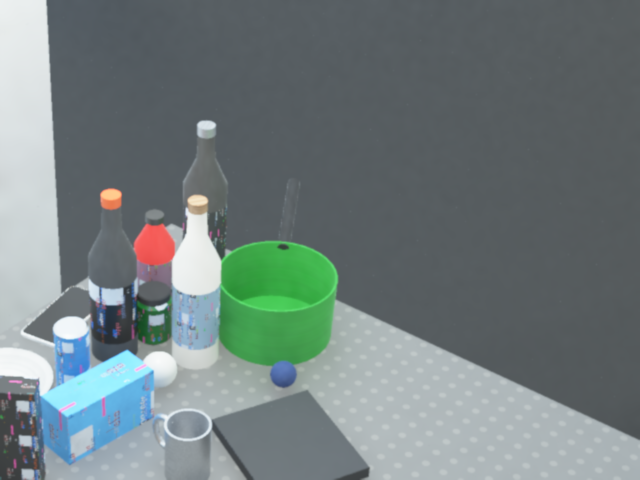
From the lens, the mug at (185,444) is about six feet away.
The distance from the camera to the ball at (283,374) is seven feet.
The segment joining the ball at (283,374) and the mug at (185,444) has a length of one foot.
